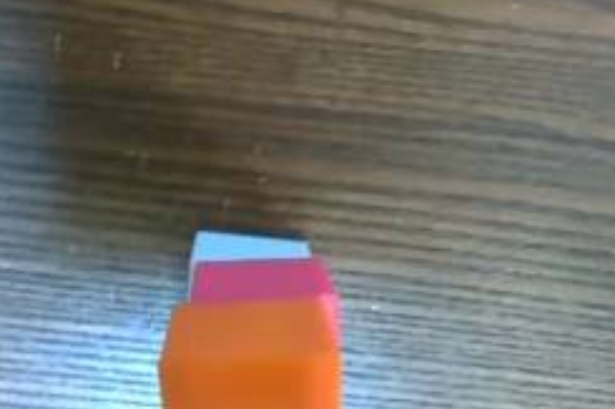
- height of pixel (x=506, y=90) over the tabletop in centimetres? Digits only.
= 0.0
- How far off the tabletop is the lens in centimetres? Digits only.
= 18.8
